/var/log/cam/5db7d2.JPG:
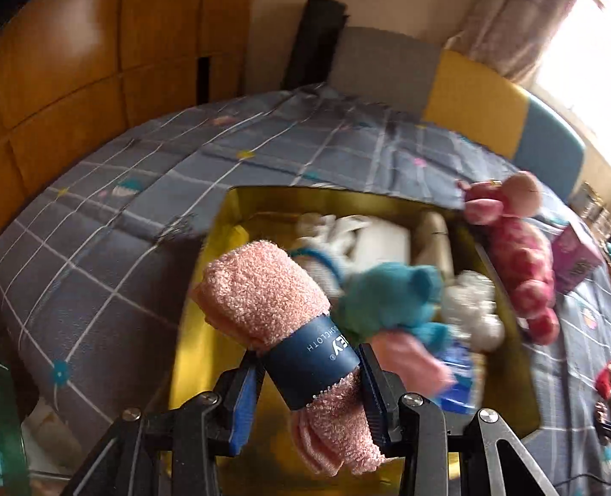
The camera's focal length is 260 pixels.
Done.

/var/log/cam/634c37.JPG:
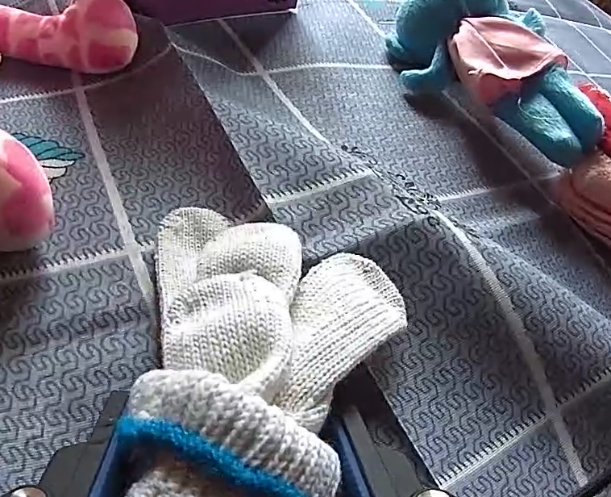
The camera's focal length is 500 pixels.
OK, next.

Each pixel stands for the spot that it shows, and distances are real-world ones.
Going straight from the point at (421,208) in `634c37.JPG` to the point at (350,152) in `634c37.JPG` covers 5.7 centimeters.
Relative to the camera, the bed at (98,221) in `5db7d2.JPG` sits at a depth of 28.1 centimeters.
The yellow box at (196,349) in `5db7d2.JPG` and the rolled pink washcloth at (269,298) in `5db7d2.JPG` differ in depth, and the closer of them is the rolled pink washcloth.
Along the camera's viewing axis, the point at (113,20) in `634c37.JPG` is 19.7 centimeters out.
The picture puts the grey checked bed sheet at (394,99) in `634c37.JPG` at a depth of 25.5 centimeters.
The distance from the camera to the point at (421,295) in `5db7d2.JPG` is 16.8 centimeters.
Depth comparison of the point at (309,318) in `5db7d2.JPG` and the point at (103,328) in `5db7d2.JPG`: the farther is the point at (103,328) in `5db7d2.JPG`.
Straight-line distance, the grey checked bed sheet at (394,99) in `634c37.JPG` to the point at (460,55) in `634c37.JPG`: 4.4 centimeters.
